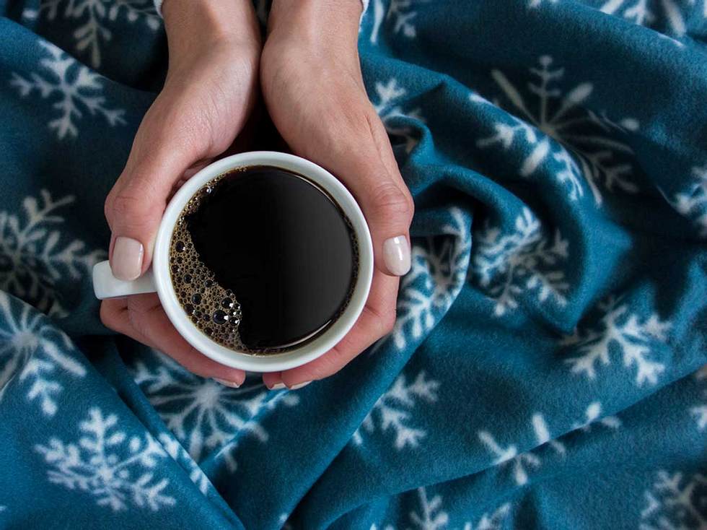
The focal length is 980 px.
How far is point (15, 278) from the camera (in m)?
0.534
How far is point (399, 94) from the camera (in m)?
0.525
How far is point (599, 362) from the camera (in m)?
0.499
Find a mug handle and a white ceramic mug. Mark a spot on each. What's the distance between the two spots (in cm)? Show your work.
Mug handle: pixel (119, 285), depth: about 41.6 cm
White ceramic mug: pixel (169, 294), depth: about 42.5 cm
Difference in the image plane: about 2.0 cm
Depth difference = 42.5 - 41.6 = 0.9 cm
Total distance = sqrt(difference in the image plane^2 + depth difference^2) = sqrt(2.0^2 + 0.9^2) = 2.2 cm
